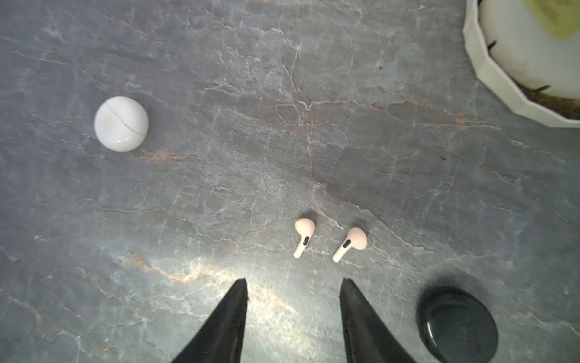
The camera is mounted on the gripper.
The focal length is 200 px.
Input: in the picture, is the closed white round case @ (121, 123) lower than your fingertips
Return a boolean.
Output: False
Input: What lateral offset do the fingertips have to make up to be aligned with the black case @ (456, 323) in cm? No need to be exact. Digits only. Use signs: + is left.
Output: -11
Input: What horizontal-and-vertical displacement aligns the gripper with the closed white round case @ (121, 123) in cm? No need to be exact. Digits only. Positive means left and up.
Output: [16, 4]
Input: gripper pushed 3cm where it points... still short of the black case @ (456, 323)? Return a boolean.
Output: False
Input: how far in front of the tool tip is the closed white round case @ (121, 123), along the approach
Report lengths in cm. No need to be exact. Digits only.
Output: 13
